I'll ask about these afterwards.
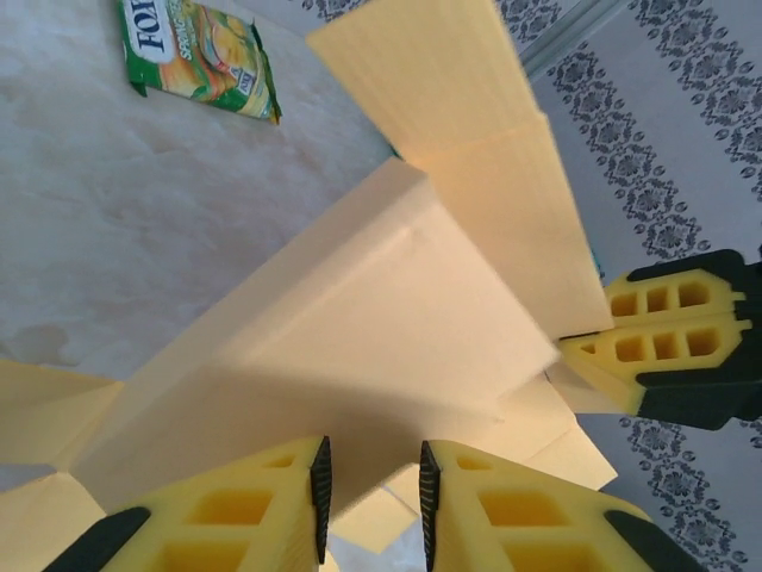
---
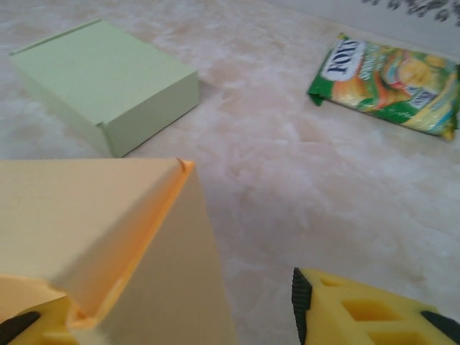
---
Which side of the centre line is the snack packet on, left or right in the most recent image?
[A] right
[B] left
[A] right
